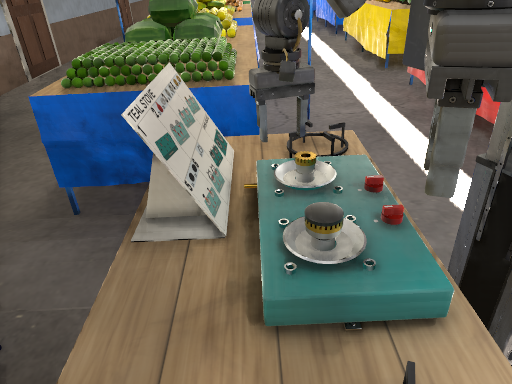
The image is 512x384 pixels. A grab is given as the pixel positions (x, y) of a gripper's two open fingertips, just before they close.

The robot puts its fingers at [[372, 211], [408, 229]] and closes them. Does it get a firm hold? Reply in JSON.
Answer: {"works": true}

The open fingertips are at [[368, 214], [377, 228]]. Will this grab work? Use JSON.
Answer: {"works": false, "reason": "misses"}

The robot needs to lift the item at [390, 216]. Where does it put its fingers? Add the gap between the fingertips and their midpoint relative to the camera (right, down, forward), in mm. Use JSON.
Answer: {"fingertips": [[376, 218], [408, 220]], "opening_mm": 52, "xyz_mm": [236, 47, 655]}

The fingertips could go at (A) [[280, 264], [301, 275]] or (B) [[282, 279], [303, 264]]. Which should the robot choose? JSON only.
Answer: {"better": "A", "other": "blocked"}

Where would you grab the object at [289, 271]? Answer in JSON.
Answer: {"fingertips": [[275, 262], [305, 279]]}

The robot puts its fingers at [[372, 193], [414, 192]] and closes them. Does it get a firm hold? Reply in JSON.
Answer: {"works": false, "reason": "misses"}

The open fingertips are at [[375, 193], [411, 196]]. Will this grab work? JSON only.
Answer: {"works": false, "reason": "misses"}

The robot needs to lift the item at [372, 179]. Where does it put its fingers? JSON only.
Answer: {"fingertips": [[358, 187], [389, 188]]}

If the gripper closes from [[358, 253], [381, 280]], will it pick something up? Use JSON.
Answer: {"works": false, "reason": "blocked"}

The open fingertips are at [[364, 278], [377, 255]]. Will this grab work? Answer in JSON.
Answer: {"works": true}

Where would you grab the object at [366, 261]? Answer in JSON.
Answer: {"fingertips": [[362, 279], [375, 253]]}

